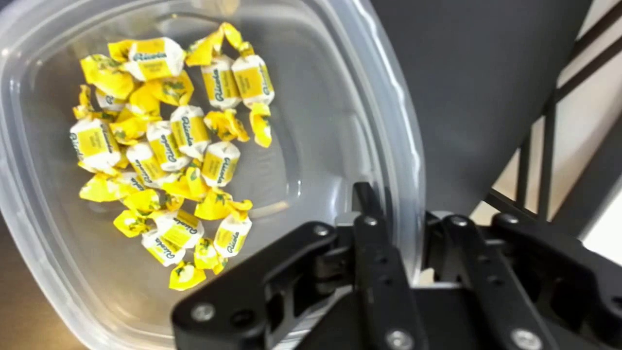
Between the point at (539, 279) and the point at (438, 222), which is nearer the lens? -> The point at (539, 279)
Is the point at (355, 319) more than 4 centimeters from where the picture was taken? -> Yes
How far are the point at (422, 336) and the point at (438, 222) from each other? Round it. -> About 7 centimeters
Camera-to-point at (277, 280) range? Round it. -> About 10 centimeters
